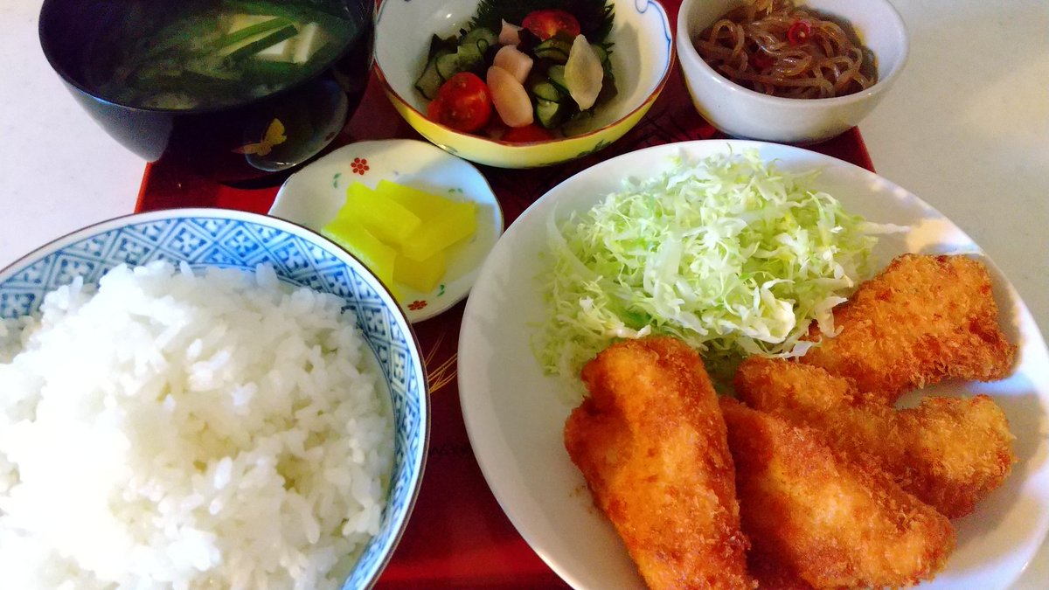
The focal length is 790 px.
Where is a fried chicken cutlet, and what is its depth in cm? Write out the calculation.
Location: (890, 433)
Opposite edges: (736, 375), (1007, 474)
Size in the image = sqrt((1007 - 736)^2 + (474 - 375)^2) = 289 px
True size: about 9.4 cm
Distance = focal length * true size / size in the image = 790 * 9.4 / 289 = 25.7 cm
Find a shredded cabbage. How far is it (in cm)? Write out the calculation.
Location: (703, 264)
Opposite edges: (545, 292), (888, 229)
Size in the image = sqrt((888 - 545)^2 + (292 - 229)^2) = 349 px
True size: about 12.9 cm
Distance = focal length * true size / size in the image = 790 * 12.9 / 349 = 29.2 cm
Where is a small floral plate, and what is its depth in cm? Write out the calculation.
Location: (410, 171)
Opposite edges: (309, 165), (494, 245)
Size in the image = sqrt((494 - 309)^2 + (245 - 165)^2) = 202 px
True size: about 8.3 cm
Distance = focal length * true size / size in the image = 790 * 8.3 / 202 = 32.5 cm
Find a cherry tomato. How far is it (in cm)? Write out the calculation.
Location: (461, 103)
Opposite edges: (427, 115), (489, 93)
Size in the image = sqrt((489 - 427)^2 + (115 - 93)^2) = 66 px
True size: about 2.8 cm
Distance = focal length * true size / size in the image = 790 * 2.8 / 66 = 33.5 cm
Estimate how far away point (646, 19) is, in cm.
36.1
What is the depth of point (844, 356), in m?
0.28
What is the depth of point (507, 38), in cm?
35.6
